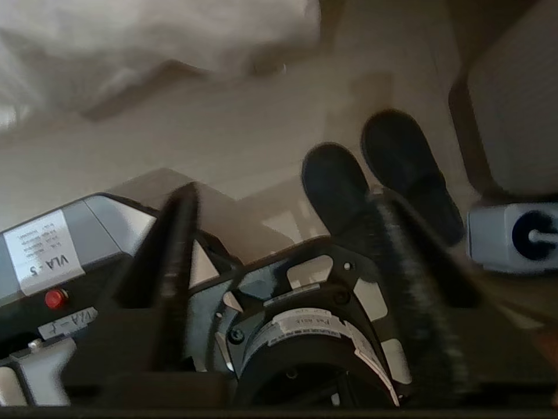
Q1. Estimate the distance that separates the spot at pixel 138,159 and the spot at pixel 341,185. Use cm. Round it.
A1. 43

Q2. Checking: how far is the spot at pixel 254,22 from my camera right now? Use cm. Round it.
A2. 36

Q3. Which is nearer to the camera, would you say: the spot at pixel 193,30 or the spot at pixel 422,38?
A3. spot at pixel 193,30

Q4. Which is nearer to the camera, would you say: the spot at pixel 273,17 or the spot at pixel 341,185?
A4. spot at pixel 273,17

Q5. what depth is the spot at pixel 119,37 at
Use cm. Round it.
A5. 33

